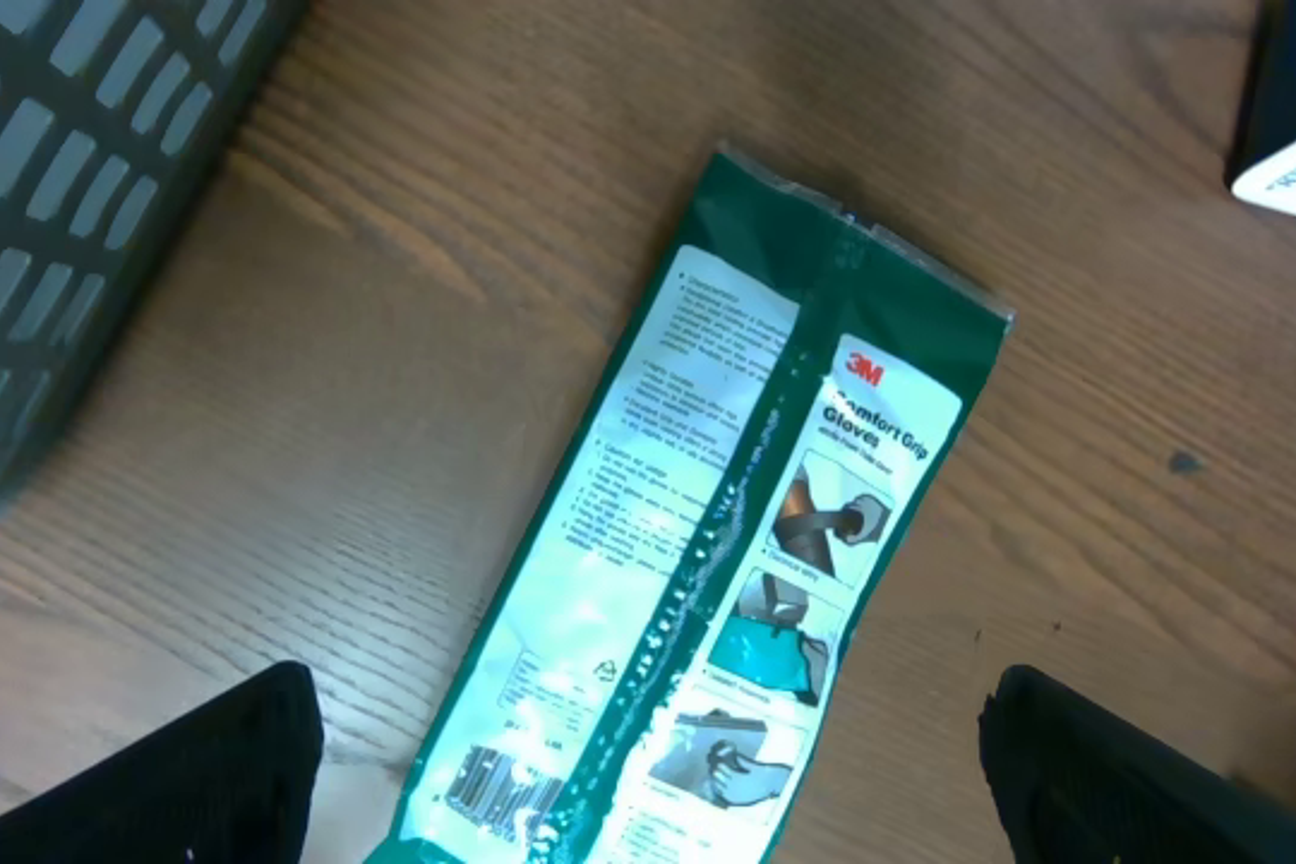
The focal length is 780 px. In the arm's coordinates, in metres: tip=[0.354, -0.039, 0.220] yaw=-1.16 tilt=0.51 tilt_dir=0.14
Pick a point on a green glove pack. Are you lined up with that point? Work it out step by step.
Green glove pack: pixel (714, 577)
Where the gripper would land: (566, 541)
Offset right in the picture ≈ 0.053 m
Offset up in the picture ≈ -0.012 m
Picture right, in the arm's axes = (cos(yaw), sin(yaw)) = (cos(-1.16), sin(-1.16)) = (0.399, -0.917)
Picture up, in the arm's axes = (-sin(yaw), cos(yaw)) = (0.917, 0.399)
Move = offset right × picture right + offset up × picture up = 0.053 × (0.399, -0.917) + (-0.012) × (0.917, 0.399) = (0.010, -0.053) m
Target = tip + move = (0.354, -0.039) + (0.010, -0.053) = (0.364, -0.092) m
Length of the move = √(0.010² + (-0.053)²) = 0.054 m
Lined up (within 0.02 m)? 0.054 ≥ 0.02, so no
